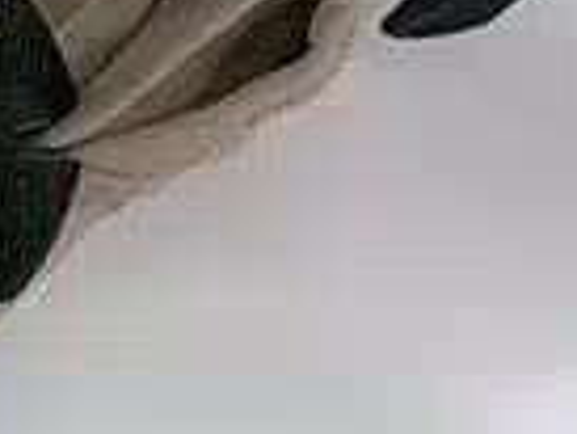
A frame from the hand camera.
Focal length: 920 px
Tell me how far into the scene point (216, 246) sits, measured from the camera. ~434 millimeters
Looking at this photo, what's the depth of point (259, 136)? ~430 millimeters
What's the z-distance of point (115, 368) from the camera? ~420 millimeters
Tell me the distance from the viewpoint to point (465, 423). ~598 millimeters
